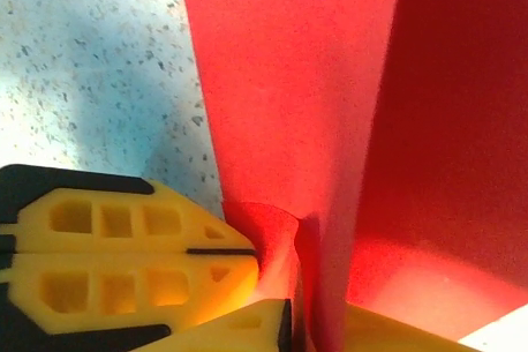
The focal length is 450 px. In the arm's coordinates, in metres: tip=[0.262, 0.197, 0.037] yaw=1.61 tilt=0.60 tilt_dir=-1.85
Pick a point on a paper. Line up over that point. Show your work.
Paper: pixel (479, 102)
Going straight down, the gripper lands at: (349, 274)
Error right in the picture ≈ 0.025 m
Error up in the picture ≈ 0.044 m
Picture right, in the arm's axes = (cos(yaw), sin(yaw)) = (cos(1.61), sin(1.61)) = (-0.039, 0.999)
Picture up, in the arm's axes = (-sin(yaw), cos(yaw)) = (-0.999, -0.039)
Move = error right × picture right + error up × picture up = 0.025 × (-0.039, 0.999) + 0.044 × (-0.999, -0.039) = (-0.045, 0.023) m
New position = tip + move = (0.262, 0.197) + (-0.045, 0.023) = (0.217, 0.220) m
Length of the move = √((-0.045)² + 0.023²) = 0.051 m
Lined up already (within 0.02 m)? 0.051 ≥ 0.02, so no
